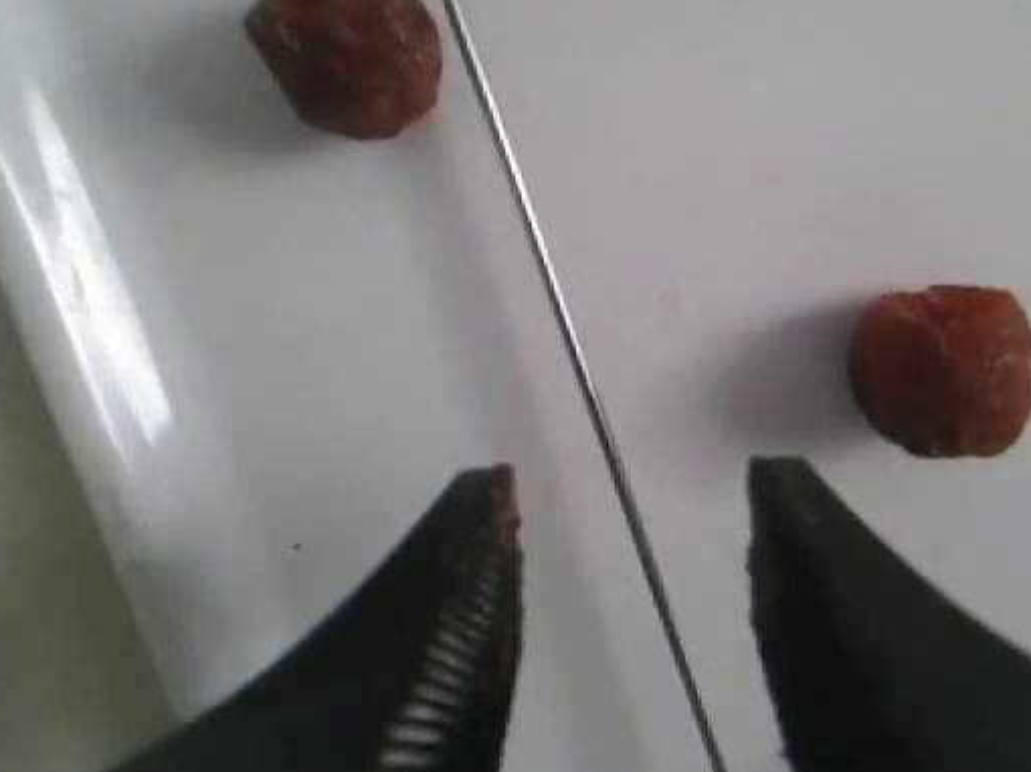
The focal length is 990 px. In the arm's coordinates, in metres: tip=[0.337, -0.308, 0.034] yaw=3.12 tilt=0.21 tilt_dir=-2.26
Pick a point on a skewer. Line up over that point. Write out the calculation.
Skewer: pixel (546, 265)
Where the gripper would land: (589, 410)
Offset right in the image ≈ -0.008 m
Offset up in the image ≈ 0.024 m
Image right, in the arm's axes = (cos(yaw), sin(yaw)) = (cos(3.12), sin(3.12)) = (-1.000, 0.022)
Image up, in the arm's axes = (-sin(yaw), cos(yaw)) = (-0.022, -1.000)
Move = offset right * image right + offset up * image up = -0.008 * (-1.000, 0.022) + 0.024 * (-0.022, -1.000) = (0.007, -0.024) m
New position = tip + move = (0.337, -0.308) + (0.007, -0.024) = (0.344, -0.332) m
Length of the move = sqrt(0.007^2 + (-0.024)^2) = 0.025 m
Lined up already (within 0.02 m)? 0.025 >= 0.02, so no
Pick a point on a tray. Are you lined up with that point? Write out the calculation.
Tray: pixel (823, 75)
Where the gripper would land: (589, 410)
Offset right in the image ≈ 0.038 m
Offset up in the image ≈ 0.055 m
Image right, in the arm's axes = (cos(yaw), sin(yaw)) = (cos(3.12), sin(3.12)) = (-1.000, 0.022)
Image up, in the arm's axes = (-sin(yaw), cos(yaw)) = (-0.022, -1.000)
Move = offset right * image right + offset up * image up = 0.038 * (-1.000, 0.022) + 0.055 * (-0.022, -1.000) = (-0.039, -0.054) m
New position = tip + move = (0.337, -0.308) + (-0.039, -0.054) = (0.298, -0.362) m
Length of the move = sqrt((-0.039)^2 + (-0.054)^2) = 0.067 m
Lined up (within 0.02 m)? 0.067 >= 0.02, so no
